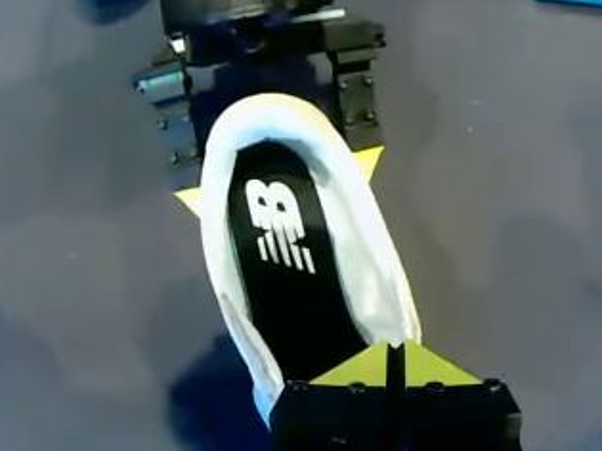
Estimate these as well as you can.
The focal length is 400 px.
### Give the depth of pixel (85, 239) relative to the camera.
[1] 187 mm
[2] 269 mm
[2]

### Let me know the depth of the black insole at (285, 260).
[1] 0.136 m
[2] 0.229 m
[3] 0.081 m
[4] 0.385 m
[2]

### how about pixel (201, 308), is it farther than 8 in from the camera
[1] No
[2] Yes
[2]

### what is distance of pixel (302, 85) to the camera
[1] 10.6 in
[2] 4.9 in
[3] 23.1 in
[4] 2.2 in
[1]

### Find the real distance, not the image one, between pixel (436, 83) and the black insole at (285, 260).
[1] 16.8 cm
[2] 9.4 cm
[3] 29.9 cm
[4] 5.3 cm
[1]

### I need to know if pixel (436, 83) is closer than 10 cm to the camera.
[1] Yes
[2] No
[2]

